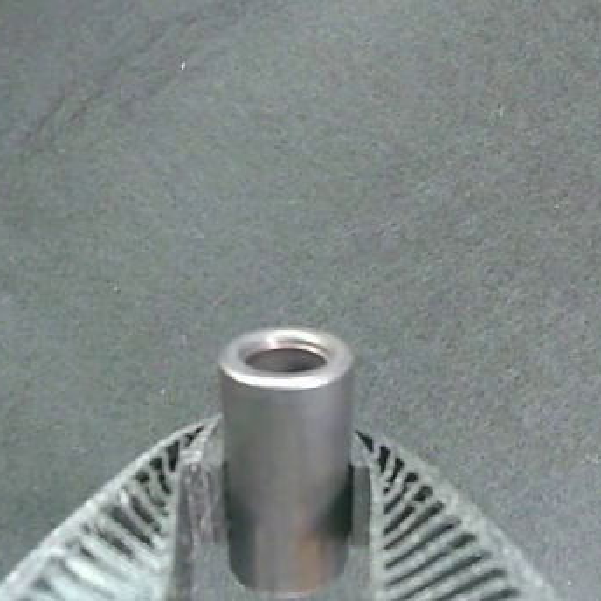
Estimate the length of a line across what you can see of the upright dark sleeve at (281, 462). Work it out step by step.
True size ~ 1.9 cm
Edges: (224, 462), (350, 462)
Size in the image = 350 - 224 = 126 px
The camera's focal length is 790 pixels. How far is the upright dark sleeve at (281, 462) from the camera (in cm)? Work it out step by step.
Depth = focal length * true size / size in the image = 790 * 1.9 / 126 = 11.9 cm
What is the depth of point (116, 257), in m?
0.225
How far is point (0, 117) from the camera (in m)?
0.238
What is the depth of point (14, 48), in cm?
24.6
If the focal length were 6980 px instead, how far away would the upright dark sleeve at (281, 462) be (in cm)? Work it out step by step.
Depth = focal length * true size / size in the image = 6980 * 1.9 / 126 = 105.3 cm
